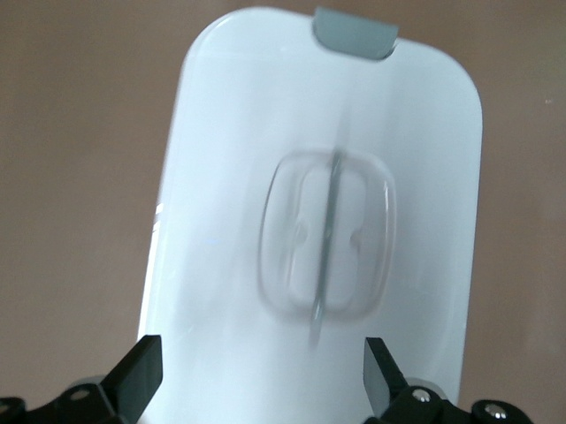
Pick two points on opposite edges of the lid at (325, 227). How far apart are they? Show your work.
Actual size ≈ 25.2 cm
Edges: (156, 211), (473, 242)
Size in the image = √((473 - 156)² + (242 - 211)²) = 319 px
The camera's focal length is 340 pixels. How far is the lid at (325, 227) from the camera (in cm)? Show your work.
Depth = focal length × actual size / size in the image = 340 × 25.2 / 319 = 26.9 cm
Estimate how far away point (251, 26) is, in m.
0.264
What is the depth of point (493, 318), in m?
0.438
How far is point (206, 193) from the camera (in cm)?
25.2
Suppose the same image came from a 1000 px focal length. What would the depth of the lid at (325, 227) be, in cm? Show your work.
Depth = focal length × actual size / size in the image = 1000 × 25.2 / 319 = 79.0 cm
